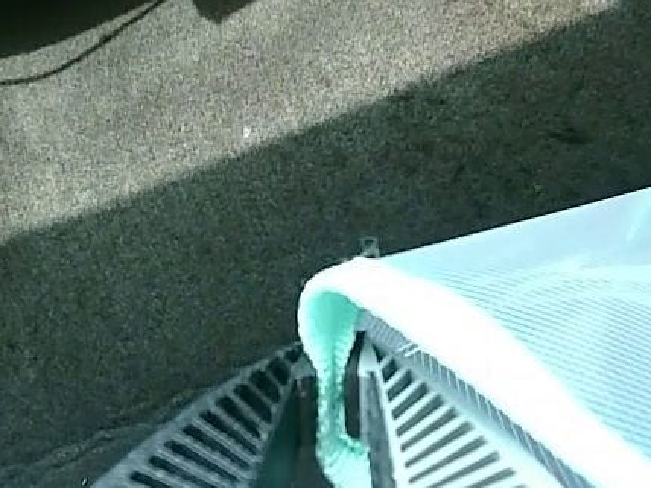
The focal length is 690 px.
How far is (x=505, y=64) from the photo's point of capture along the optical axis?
29.4 centimetres

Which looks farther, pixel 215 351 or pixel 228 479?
pixel 215 351

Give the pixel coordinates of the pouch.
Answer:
(630, 336)

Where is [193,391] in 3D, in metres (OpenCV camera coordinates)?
(-0.058, 0.065, 0.311)

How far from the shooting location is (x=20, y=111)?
32.8 centimetres

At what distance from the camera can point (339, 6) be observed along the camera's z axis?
0.306 metres

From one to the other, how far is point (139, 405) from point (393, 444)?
0.241 meters

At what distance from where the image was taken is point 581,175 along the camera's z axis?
28.8 centimetres

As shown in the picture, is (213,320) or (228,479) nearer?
(228,479)

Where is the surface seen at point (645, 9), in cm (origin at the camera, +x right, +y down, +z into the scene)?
(13.5, -9.9, 28.5)

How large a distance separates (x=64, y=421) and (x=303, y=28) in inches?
8.12

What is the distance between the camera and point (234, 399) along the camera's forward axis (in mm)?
111

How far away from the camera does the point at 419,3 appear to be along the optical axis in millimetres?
301

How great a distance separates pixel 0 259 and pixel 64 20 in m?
0.113

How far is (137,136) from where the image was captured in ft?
1.049

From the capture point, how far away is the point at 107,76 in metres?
0.322

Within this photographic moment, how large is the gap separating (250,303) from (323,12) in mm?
132
